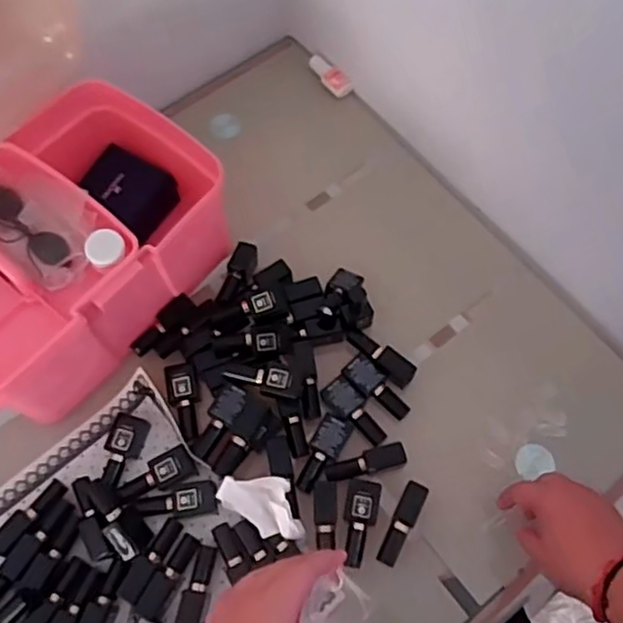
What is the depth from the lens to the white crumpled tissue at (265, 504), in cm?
61.4
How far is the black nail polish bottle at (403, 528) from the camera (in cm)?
62.4
